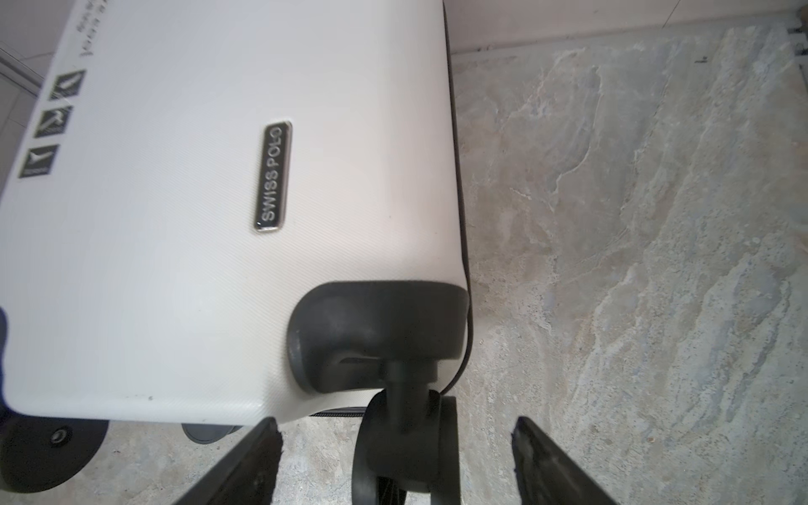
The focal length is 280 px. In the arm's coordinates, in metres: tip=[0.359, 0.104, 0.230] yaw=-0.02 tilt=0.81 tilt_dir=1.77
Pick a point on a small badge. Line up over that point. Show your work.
Small badge: at (54, 118)
Where the gripper would land: (395, 425)
Offset right in the image ~ -0.209 m
Offset up in the image ~ 0.161 m
Image right, in the arm's axes = (cos(yaw), sin(yaw)) = (cos(-0.02), sin(-0.02)) = (1.000, -0.020)
Image up, in the arm's axes = (-sin(yaw), cos(yaw)) = (0.020, 1.000)
Move = offset right * image right + offset up * image up = -0.209 * (1.000, -0.020) + 0.161 * (0.020, 1.000) = (-0.206, 0.165) m
Target = tip + move = (0.359, 0.104) + (-0.206, 0.165) = (0.153, 0.269) m
Length of the move = sqrt((-0.206)**2 + 0.165**2) = 0.264 m
Lined up before the move (within 0.02 m)? 0.264 >= 0.02, so no
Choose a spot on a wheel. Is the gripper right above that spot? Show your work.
Wheel: at (60, 456)
Where the gripper would land: (395, 425)
Offset right in the image ~ -0.263 m
Offset up in the image ~ -0.035 m
Image right, in the arm's axes = (cos(yaw), sin(yaw)) = (cos(-0.02), sin(-0.02)) = (1.000, -0.020)
Image up, in the arm's axes = (-sin(yaw), cos(yaw)) = (0.020, 1.000)
Move = offset right * image right + offset up * image up = -0.263 * (1.000, -0.020) + (-0.035) * (0.020, 1.000) = (-0.264, -0.030) m
Target = tip + move = (0.359, 0.104) + (-0.264, -0.030) = (0.095, 0.074) m
Length of the move = sqrt((-0.264)**2 + (-0.030)**2) = 0.266 m
Lined up (within 0.02 m)? 0.266 >= 0.02, so no
